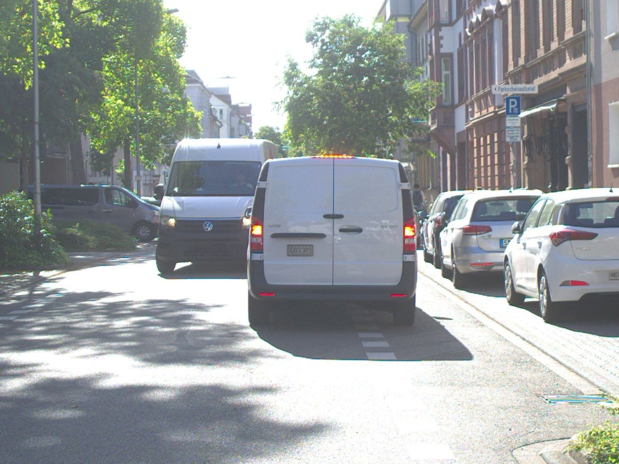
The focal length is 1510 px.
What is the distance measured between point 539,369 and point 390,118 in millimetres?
40885

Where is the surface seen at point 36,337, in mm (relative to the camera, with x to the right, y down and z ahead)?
(-2951, 1130, 16318)

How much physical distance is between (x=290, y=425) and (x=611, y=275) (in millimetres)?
7285

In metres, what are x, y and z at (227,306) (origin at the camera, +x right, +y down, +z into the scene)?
(-1.08, 0.97, 19.74)

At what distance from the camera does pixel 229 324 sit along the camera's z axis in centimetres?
1709

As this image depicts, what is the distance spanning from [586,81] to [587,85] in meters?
0.12

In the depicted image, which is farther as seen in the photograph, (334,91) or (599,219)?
(334,91)

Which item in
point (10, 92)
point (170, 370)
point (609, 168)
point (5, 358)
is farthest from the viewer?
point (10, 92)

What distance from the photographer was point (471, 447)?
9220mm

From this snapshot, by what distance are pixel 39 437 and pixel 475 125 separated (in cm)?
5475

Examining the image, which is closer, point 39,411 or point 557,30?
point 39,411

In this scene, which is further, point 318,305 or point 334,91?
point 334,91

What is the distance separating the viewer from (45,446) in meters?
9.16

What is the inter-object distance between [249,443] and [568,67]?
3272cm

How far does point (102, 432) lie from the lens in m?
9.65

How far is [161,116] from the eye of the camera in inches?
2782

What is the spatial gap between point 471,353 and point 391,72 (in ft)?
132

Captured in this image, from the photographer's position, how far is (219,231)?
2746 cm

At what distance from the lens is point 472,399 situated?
1129 centimetres

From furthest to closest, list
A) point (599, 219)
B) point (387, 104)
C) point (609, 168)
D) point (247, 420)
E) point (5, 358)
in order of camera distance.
point (387, 104), point (609, 168), point (599, 219), point (5, 358), point (247, 420)

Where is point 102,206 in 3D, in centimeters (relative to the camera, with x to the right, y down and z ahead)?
(-712, -88, 5193)

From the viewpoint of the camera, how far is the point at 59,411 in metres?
10.6

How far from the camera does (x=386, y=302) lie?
16.0 metres
